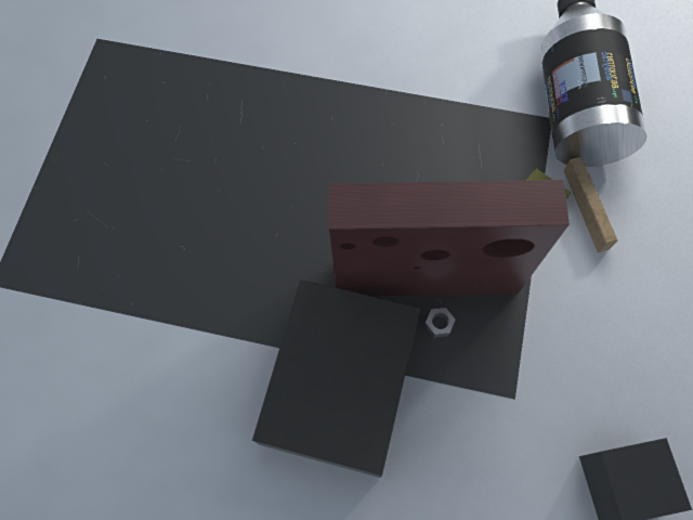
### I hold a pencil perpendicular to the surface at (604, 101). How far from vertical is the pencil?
9 degrees

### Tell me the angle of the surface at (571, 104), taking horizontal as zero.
50 degrees

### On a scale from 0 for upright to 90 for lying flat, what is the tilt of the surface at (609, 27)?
74 degrees

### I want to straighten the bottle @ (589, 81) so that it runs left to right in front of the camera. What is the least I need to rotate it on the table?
89 degrees

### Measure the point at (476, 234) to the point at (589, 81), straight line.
7 in

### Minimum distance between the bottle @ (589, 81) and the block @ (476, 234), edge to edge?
3 in

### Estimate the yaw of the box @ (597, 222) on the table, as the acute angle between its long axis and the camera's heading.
11 degrees

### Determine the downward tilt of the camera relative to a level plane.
69 degrees

